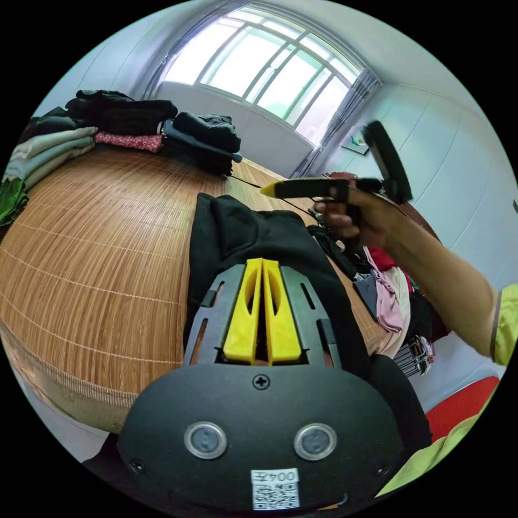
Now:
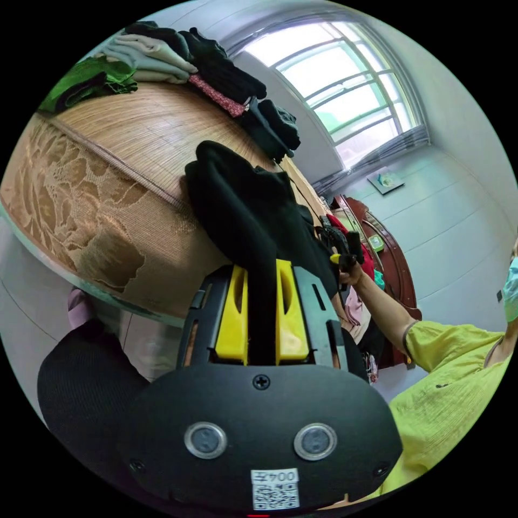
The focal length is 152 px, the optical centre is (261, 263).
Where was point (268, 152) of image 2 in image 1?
[211, 169]
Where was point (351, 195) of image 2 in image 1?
[333, 170]
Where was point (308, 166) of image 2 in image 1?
[278, 161]
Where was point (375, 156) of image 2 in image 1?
[338, 121]
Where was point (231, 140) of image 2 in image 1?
[139, 186]
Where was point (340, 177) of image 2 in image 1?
[314, 157]
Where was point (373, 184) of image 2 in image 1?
[349, 148]
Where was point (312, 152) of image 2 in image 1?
[275, 146]
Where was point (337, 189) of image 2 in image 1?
[317, 171]
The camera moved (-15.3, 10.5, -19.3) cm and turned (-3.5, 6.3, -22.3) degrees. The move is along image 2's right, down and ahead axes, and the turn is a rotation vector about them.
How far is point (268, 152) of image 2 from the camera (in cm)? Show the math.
Match in image 1: (211, 169)
Lens distortion: too large to triangulate
Depth ≈ 78.3 cm
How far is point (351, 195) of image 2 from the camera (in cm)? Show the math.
Match in image 1: (333, 170)
Lens distortion: too large to triangulate
Depth ≈ 267.1 cm
